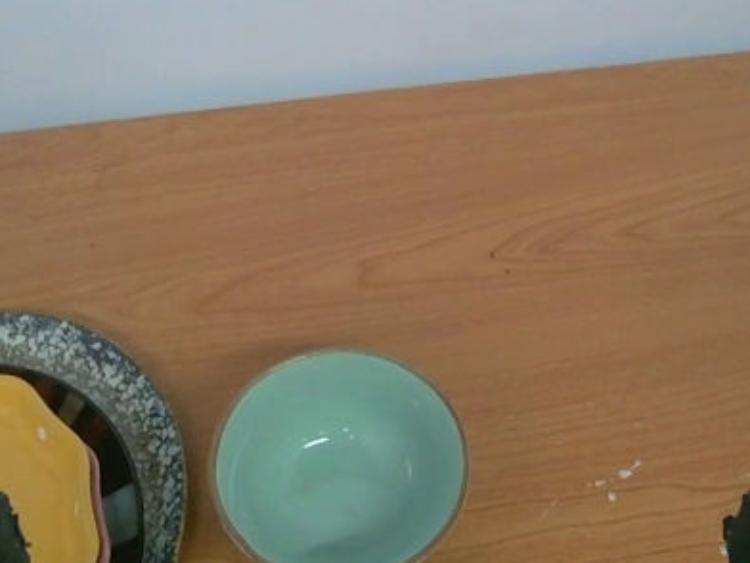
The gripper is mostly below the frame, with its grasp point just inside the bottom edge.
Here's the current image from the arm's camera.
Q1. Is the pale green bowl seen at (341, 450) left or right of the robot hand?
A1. Left.

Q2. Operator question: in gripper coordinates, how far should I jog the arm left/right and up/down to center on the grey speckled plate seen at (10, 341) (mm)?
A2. 215 millimeters to the left, then 157 millimeters down.

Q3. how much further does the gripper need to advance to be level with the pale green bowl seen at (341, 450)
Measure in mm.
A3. About 244 millimeters.

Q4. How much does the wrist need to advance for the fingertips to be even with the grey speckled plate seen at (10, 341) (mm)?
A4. About 314 millimeters.

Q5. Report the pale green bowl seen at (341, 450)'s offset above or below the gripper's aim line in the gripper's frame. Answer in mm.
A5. 180 millimeters down.

